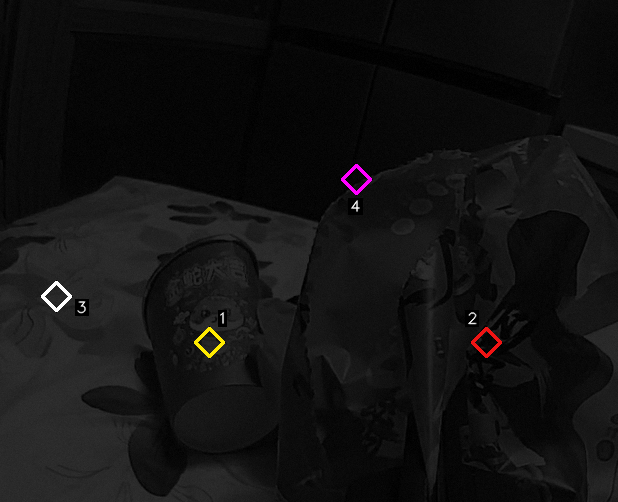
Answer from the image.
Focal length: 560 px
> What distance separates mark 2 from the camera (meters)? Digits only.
0.132
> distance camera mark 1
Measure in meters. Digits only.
0.235
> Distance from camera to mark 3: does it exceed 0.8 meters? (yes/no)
no
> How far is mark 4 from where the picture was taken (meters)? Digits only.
1.132
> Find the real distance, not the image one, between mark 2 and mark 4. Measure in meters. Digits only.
1.016
